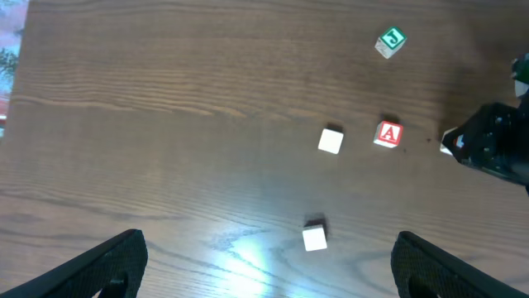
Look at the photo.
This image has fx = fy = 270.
Input: If the end effector should aim straight at the block at pixel <392, 40>, what in-plane move is needed?
A: 0.190 meters right, then 0.042 meters down
B: 0.190 meters right, then 0.042 meters up
C: 0.190 meters left, then 0.042 meters down
D: 0.190 meters left, then 0.042 meters up
Output: B
Input: How deep is the block at pixel <392, 40> relative to the fingertips, in the gripper's pointing direction?
A: 0.364 meters
B: 0.183 meters
Output: A
